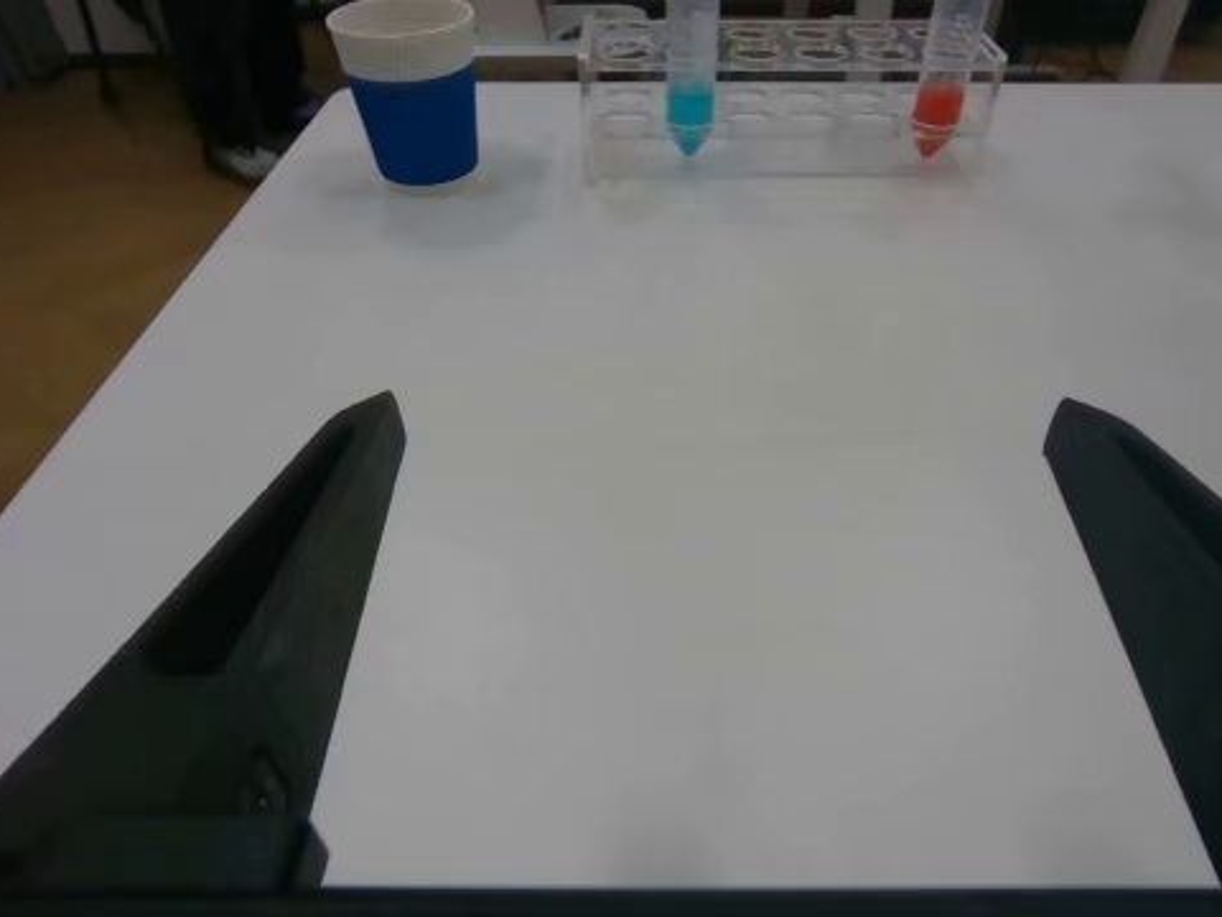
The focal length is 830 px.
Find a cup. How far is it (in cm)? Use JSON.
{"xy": [406, 39], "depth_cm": 41.2}
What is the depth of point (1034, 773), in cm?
23.1
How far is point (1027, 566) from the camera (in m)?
0.285
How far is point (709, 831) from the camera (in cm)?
22.0
